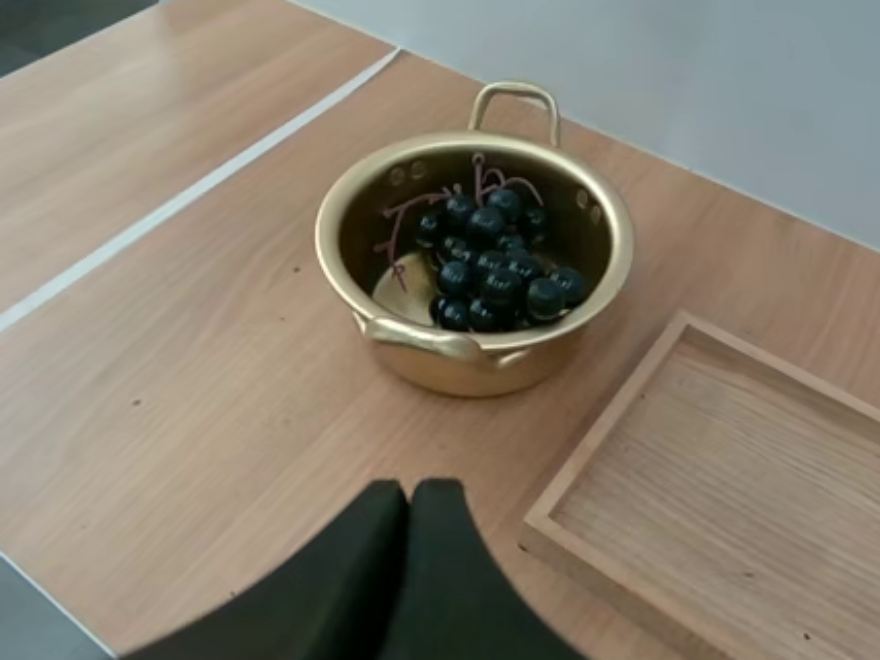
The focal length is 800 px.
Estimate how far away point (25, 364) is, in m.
0.43
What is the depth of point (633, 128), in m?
0.58
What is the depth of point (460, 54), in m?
0.64
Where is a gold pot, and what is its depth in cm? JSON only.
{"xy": [464, 364], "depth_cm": 37.6}
